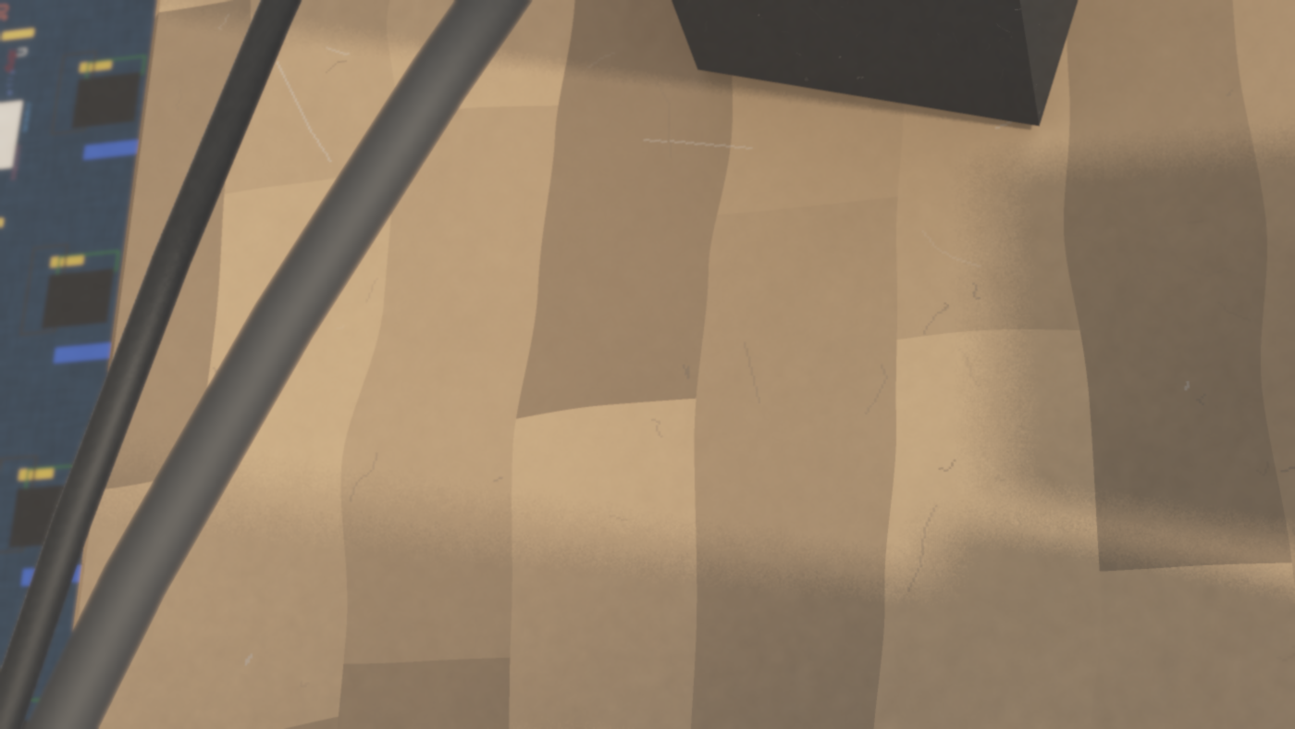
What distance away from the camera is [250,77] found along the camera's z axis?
25.4cm

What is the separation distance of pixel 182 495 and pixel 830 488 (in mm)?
308

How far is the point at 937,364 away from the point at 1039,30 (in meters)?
0.072

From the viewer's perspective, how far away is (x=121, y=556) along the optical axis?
18.4cm

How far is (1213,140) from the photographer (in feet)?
1.634

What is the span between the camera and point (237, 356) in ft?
0.607

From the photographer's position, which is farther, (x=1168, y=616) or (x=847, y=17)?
(x=847, y=17)

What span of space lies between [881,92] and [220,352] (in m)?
0.159

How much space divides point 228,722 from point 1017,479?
0.170m

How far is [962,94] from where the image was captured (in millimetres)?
506

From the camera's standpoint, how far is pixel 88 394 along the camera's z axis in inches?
60.24

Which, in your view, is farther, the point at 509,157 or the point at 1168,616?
the point at 509,157

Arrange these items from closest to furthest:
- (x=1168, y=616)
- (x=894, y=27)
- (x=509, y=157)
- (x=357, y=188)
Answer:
(x=357, y=188)
(x=1168, y=616)
(x=894, y=27)
(x=509, y=157)

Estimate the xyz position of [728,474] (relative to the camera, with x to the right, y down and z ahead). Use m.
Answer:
(0.017, 0.023, 0.489)

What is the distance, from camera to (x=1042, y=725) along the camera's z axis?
45.1 cm

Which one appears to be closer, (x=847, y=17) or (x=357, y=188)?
(x=357, y=188)

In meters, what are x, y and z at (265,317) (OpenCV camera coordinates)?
(-0.030, -0.004, 0.185)

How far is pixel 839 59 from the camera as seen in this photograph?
0.509 m

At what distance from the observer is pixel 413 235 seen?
0.534 metres

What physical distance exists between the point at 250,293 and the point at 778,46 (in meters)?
0.132

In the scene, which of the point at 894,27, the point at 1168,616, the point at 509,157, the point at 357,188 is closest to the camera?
the point at 357,188

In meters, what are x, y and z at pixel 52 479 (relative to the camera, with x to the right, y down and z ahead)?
(-0.380, 0.074, 1.507)
